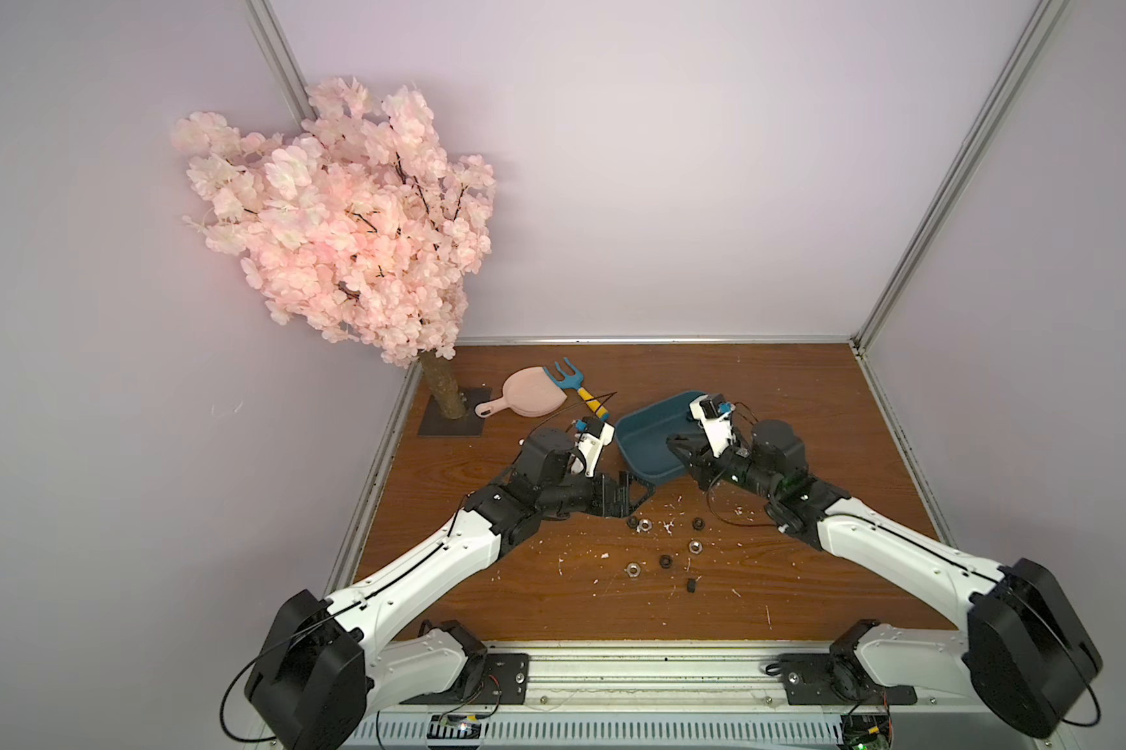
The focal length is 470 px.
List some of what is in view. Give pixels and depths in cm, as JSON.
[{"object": "pink plastic dustpan", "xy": [528, 392], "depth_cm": 113.5}, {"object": "dark square tree base", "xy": [471, 423], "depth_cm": 107.3}]
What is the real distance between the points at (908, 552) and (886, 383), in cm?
81.9
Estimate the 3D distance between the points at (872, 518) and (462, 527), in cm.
48.1
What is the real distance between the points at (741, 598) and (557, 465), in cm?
45.5
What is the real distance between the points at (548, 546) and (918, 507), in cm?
74.3
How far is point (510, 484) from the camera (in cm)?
63.3
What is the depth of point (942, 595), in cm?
46.1
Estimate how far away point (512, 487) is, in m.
0.63
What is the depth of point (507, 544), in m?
0.58
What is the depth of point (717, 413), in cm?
69.5
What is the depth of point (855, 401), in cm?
111.2
